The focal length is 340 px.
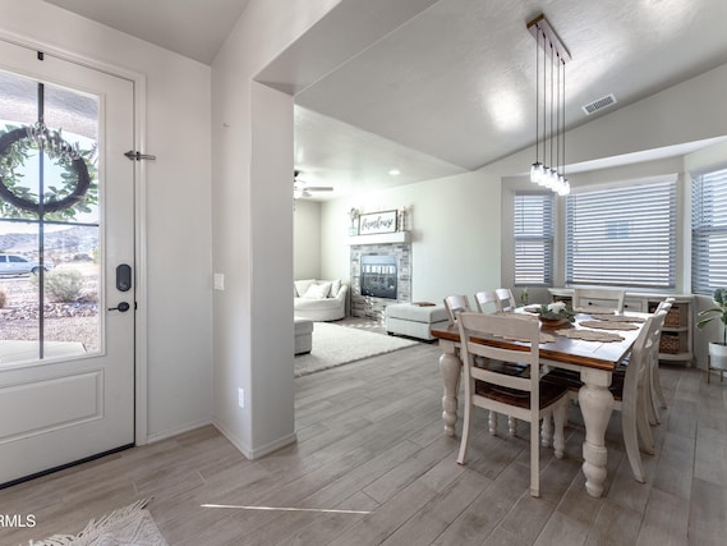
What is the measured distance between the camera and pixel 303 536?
1.55 m

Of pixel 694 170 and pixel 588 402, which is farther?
pixel 694 170

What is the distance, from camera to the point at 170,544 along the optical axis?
1487 millimetres

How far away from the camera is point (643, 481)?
198 cm

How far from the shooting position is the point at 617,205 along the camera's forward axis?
4.86m

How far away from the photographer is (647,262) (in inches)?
183

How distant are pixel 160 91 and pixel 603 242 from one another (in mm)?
5556

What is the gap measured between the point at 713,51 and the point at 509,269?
9.77 feet

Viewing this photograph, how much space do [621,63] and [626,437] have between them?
10.9 ft

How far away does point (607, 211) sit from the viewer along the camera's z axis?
494 centimetres

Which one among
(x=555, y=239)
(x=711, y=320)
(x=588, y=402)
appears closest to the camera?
(x=588, y=402)

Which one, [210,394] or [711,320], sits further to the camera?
[711,320]

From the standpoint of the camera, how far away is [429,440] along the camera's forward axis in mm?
2436

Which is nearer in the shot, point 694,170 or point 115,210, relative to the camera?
point 115,210

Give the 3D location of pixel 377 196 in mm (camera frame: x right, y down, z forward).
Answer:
(275, -1586, 7068)

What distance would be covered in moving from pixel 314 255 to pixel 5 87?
6.77 m

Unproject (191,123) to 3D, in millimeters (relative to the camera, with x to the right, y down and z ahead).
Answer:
(-1281, -1107, 2485)

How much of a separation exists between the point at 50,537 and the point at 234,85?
2.66 m

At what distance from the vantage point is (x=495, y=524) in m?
1.65

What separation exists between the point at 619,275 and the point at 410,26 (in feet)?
14.5

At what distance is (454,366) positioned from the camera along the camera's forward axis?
8.07ft

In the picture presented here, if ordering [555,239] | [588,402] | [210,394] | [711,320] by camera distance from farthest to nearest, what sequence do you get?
1. [555,239]
2. [711,320]
3. [210,394]
4. [588,402]

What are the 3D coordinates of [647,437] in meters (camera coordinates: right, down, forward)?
(1.81, 1.05, 2.25)
